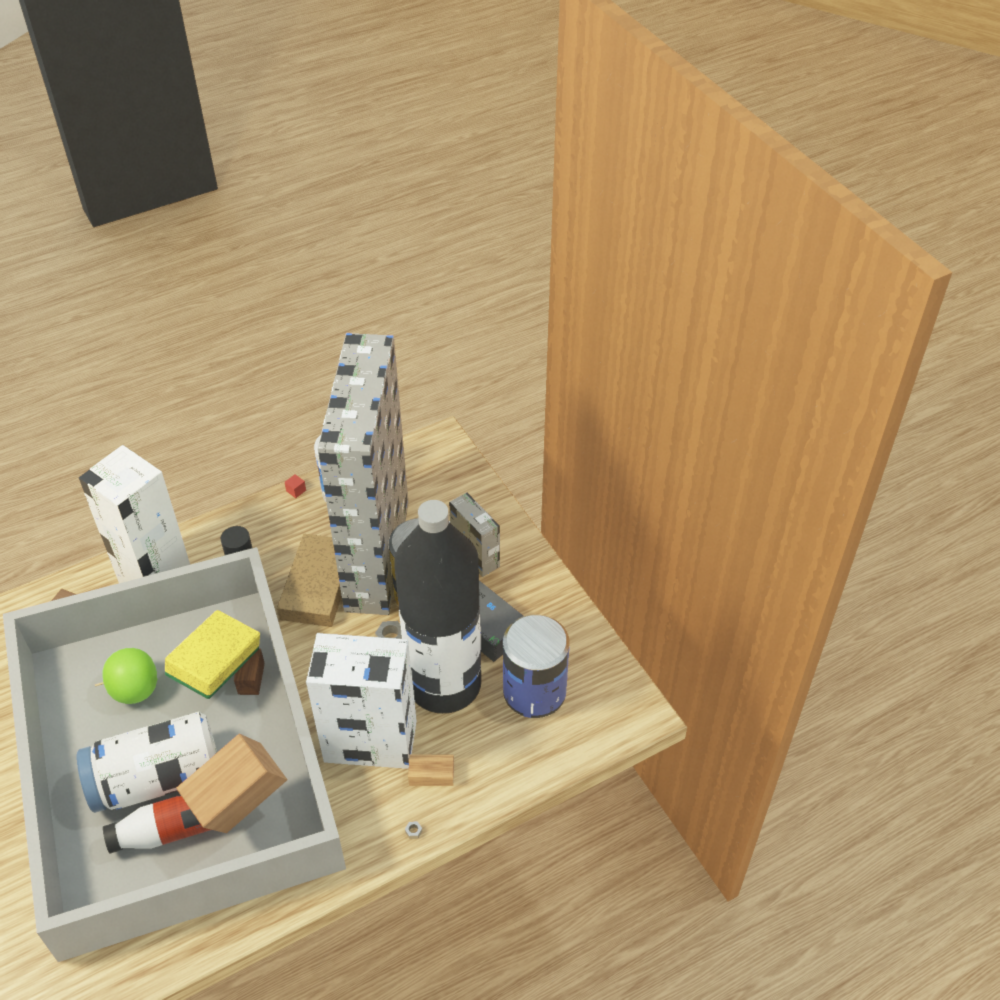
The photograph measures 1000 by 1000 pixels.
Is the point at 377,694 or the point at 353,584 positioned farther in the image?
the point at 353,584

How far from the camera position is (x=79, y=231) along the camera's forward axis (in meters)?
3.113

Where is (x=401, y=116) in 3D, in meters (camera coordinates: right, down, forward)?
(-0.273, -1.063, 3.450)

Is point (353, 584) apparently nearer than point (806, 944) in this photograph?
Yes

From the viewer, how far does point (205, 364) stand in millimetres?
2793

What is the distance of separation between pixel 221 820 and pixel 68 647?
14.35 inches

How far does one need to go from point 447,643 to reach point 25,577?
1366mm

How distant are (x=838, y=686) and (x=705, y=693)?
58.6 cm

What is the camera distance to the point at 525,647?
4.503 ft

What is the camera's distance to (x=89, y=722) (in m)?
1.434

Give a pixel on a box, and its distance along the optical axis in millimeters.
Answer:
[312,584], 1536 millimeters

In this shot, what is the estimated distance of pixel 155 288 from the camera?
296.7 centimetres

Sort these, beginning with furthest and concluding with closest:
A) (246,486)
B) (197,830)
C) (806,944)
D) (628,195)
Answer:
(246,486) > (806,944) > (628,195) > (197,830)

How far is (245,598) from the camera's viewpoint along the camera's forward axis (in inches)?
61.02

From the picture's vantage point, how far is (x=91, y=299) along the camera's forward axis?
2.941 meters

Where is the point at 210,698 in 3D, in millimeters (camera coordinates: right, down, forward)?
(-339, 232, 1455)

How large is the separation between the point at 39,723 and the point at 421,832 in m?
0.463

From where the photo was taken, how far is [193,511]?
8.232ft
